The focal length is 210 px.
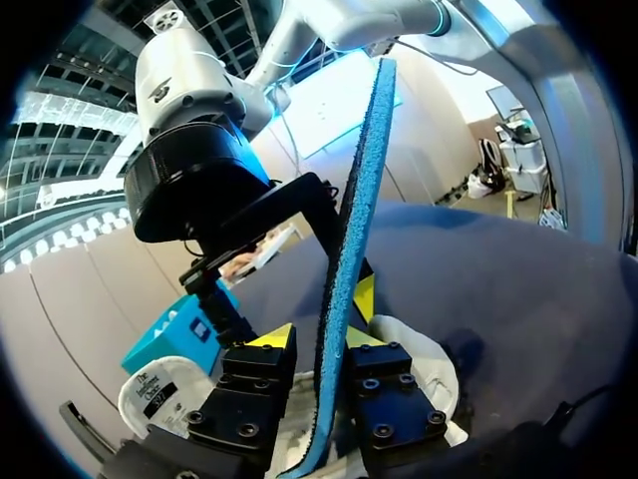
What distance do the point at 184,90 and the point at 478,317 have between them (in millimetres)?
332

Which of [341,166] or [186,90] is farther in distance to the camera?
[341,166]

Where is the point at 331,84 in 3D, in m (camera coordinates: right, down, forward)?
(0.120, -1.374, 1.429)

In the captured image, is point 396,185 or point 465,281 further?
point 396,185

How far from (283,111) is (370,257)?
1.577ft

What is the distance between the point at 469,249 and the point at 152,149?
0.362m

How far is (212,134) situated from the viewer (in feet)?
0.248

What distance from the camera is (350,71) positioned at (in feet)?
4.377

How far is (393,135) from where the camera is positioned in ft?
6.077

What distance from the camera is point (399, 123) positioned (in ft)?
5.936

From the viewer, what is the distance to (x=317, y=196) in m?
0.130

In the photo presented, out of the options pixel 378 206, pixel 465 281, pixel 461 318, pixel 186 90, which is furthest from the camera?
pixel 378 206

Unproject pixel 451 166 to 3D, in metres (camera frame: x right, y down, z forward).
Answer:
(1.589, -0.930, 2.018)

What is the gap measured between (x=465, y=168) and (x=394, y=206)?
7.530 ft

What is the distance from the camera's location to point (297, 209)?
13.2 centimetres

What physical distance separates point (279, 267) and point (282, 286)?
20.3 cm

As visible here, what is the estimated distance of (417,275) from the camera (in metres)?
0.295

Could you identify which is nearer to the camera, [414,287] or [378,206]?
[414,287]

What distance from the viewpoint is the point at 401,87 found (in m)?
1.671

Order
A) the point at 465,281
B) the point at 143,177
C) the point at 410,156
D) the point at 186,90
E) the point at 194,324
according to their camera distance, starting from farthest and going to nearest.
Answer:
the point at 410,156 > the point at 194,324 > the point at 465,281 > the point at 186,90 > the point at 143,177

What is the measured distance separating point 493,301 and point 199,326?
567 mm

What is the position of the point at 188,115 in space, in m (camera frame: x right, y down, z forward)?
(-0.092, -0.092, 0.109)

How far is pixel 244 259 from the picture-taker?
1625 millimetres
